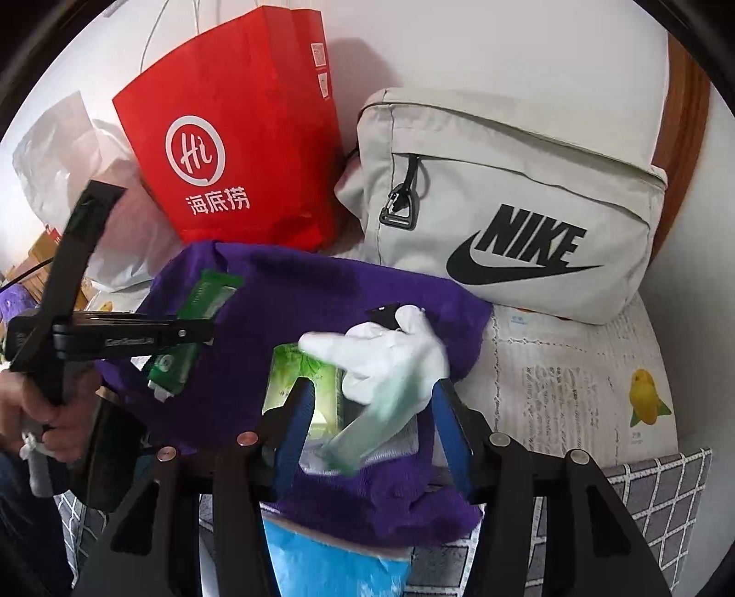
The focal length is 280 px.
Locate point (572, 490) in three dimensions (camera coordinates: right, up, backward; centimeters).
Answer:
(5.3, -4.7, -5.0)

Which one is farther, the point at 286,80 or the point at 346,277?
the point at 346,277

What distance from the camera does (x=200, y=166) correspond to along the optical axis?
22.2cm

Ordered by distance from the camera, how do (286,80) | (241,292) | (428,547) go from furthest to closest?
(241,292) → (286,80) → (428,547)

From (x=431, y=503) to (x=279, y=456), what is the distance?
0.115 metres

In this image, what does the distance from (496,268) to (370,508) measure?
0.202m

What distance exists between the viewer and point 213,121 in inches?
7.14

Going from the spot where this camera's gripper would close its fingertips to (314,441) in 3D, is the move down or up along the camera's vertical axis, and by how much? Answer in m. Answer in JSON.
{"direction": "down", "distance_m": 0.051}

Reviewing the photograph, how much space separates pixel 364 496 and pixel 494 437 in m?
0.129

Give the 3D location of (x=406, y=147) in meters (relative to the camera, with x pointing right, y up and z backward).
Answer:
(0.027, 0.136, -0.204)

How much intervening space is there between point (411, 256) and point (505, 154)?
0.119m

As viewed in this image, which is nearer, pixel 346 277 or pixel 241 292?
pixel 346 277

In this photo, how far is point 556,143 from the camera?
164 mm

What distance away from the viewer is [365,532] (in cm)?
12.4

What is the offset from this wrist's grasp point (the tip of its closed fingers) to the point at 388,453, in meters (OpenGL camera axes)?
(0.008, -0.048, -0.025)

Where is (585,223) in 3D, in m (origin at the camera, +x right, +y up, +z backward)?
(0.177, 0.074, -0.178)

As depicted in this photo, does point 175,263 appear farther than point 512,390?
Yes

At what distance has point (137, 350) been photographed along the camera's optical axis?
13.0cm

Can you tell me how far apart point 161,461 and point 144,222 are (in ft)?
1.263

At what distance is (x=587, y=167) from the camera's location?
0.543 ft

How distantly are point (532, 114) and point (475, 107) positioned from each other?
56 mm

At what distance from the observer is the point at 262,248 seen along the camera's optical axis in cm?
28.5

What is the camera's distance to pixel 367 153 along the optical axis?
0.228 m

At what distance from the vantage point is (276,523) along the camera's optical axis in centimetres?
11.5

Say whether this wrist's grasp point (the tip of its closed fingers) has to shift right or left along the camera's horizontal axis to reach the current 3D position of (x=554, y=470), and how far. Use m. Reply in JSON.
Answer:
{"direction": "right", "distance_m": 0.054}

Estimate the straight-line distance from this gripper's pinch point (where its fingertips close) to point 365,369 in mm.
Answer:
43

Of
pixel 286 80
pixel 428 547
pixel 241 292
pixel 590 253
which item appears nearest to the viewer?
pixel 428 547
